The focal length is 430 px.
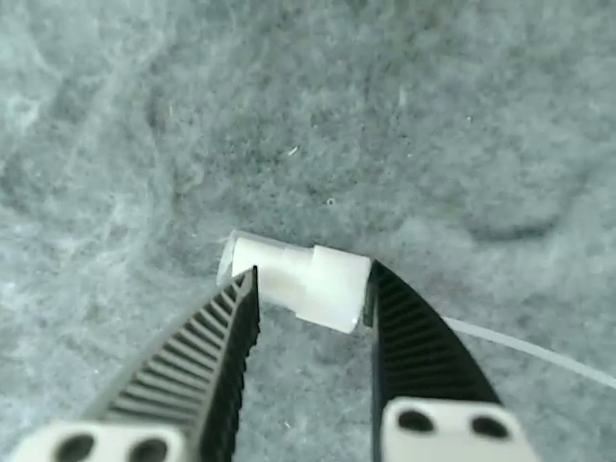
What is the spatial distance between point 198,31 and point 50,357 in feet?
0.354

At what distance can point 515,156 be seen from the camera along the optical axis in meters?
0.119

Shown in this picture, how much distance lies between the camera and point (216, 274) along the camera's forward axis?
0.424 ft

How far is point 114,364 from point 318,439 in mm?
71

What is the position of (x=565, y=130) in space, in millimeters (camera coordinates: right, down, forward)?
(70, -28, 118)

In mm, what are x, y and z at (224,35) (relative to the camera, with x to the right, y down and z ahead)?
(-20, -49, 108)

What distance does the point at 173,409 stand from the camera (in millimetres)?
82

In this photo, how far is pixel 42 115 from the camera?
11.4 cm

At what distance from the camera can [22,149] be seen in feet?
0.380

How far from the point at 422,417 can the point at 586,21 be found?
10.4cm

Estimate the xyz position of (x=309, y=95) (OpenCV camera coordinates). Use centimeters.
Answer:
(0.1, -3.6, 11.3)

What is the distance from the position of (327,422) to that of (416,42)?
4.65 inches

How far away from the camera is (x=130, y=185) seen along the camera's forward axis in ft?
0.395

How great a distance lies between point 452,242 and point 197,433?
0.086 m

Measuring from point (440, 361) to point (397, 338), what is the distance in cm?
1.0

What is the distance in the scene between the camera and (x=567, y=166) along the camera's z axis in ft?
0.396

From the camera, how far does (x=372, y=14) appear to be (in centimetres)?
10.7

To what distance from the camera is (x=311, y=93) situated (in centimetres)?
11.2
